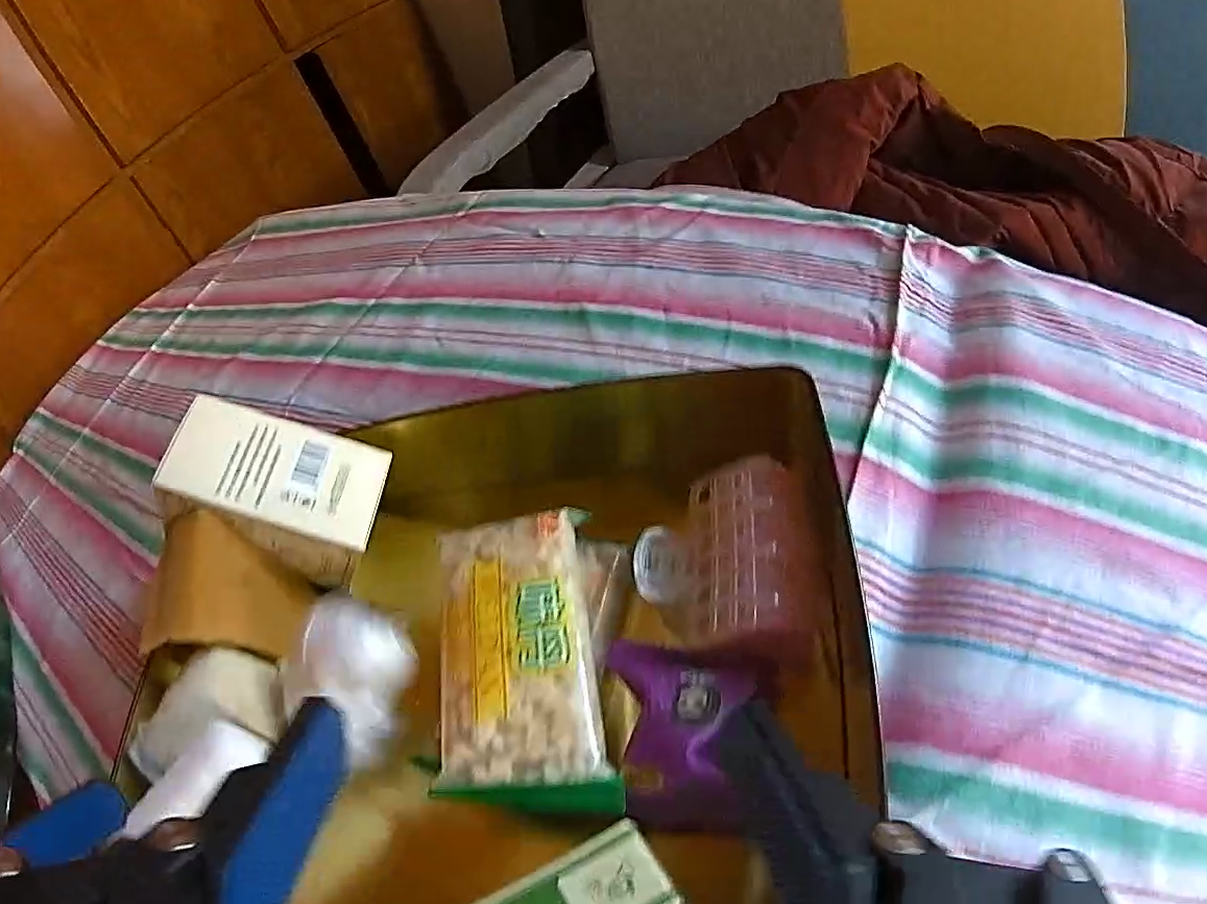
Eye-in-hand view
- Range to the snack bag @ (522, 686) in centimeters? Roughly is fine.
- 19 cm
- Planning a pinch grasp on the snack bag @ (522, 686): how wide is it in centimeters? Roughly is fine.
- 5 cm
